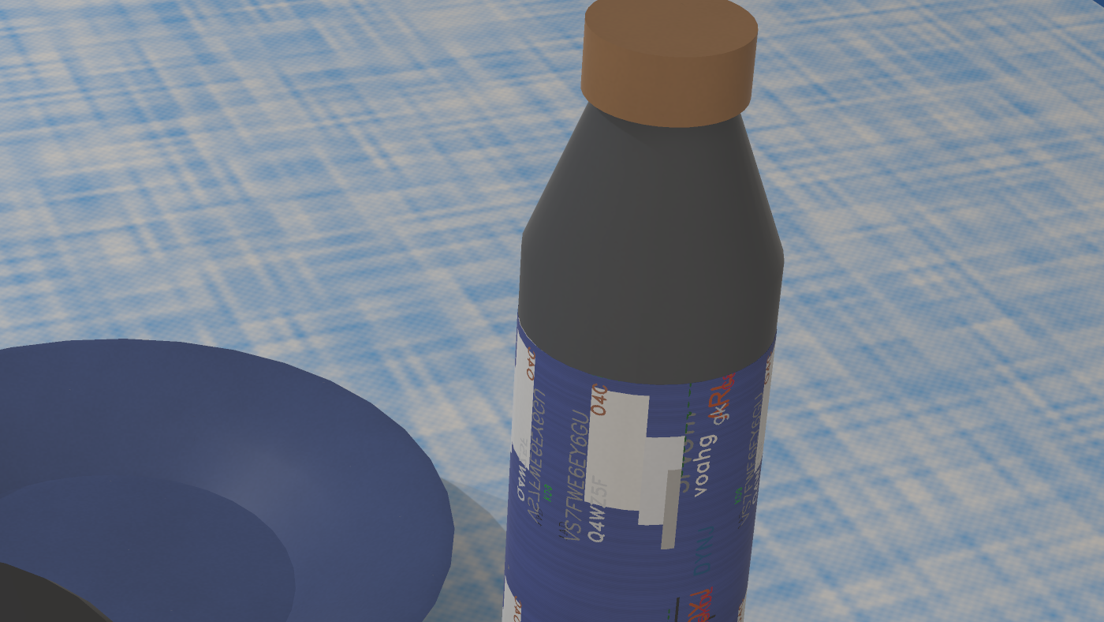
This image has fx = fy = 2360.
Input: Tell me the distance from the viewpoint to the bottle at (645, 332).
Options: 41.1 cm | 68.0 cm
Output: 41.1 cm
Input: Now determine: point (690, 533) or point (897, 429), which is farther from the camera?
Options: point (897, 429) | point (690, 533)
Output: point (897, 429)
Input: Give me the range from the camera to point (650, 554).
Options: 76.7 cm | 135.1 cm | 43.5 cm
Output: 43.5 cm
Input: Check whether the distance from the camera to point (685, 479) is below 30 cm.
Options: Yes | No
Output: No
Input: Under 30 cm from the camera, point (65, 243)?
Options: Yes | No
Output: No
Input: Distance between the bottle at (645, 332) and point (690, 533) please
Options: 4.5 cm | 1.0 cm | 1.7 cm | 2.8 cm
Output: 4.5 cm
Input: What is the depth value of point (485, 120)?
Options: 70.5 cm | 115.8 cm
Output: 70.5 cm
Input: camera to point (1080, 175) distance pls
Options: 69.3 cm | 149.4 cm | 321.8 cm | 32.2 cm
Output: 69.3 cm
